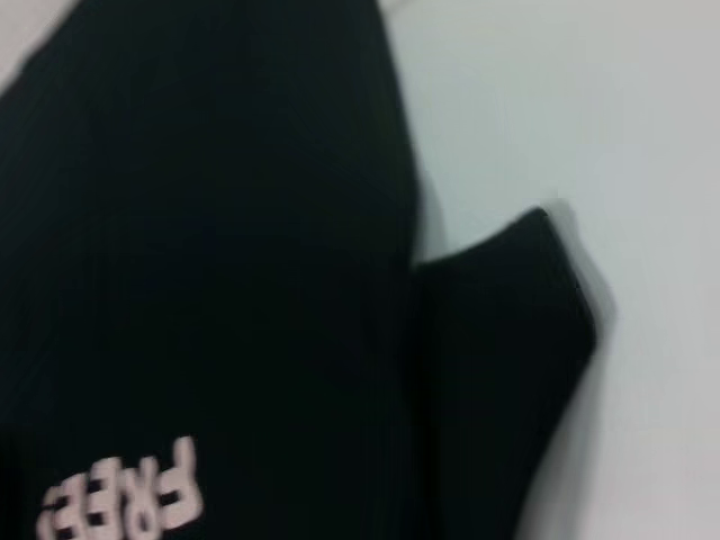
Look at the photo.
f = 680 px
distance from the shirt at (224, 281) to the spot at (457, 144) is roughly 16.9 centimetres
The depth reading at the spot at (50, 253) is 57.0 centimetres.
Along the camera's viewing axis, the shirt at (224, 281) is 40.8 centimetres out.
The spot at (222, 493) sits 37.0 centimetres from the camera.
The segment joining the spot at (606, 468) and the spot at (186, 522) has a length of 24.4 centimetres.
